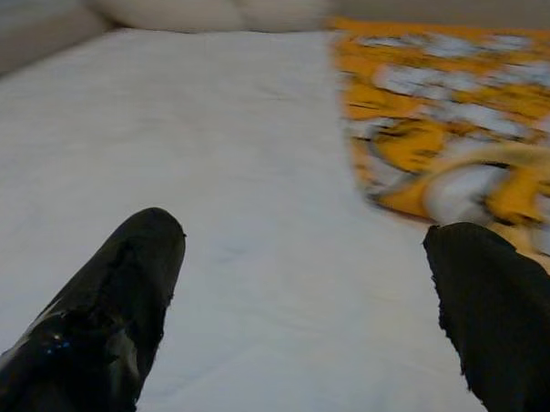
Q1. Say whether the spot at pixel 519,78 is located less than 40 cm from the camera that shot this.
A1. no

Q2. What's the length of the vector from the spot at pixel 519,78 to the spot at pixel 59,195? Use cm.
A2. about 84.3 cm

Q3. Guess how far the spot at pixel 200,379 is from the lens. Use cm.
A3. about 26.2 cm

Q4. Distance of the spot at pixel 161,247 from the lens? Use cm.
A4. about 8.7 cm

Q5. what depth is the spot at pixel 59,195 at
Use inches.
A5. about 16.9 in

